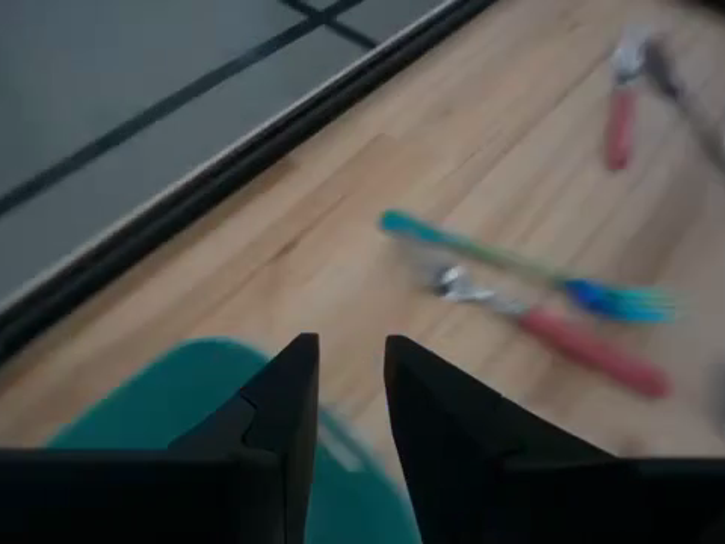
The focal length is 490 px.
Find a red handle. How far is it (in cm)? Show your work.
Position in the image: (562, 334)
Edge pixels: (521, 315), (667, 388)
Apparent size = √((667 − 521)² + (388 − 315)²) = 163 px
Physical size ≈ 9.8 cm
Distance from the camera = focal length × physical size ÷ apparent size = 490 × 9.8 ÷ 163 = 29.5 cm
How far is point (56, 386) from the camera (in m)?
0.29
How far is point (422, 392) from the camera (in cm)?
8.1
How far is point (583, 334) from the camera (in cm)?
32.2
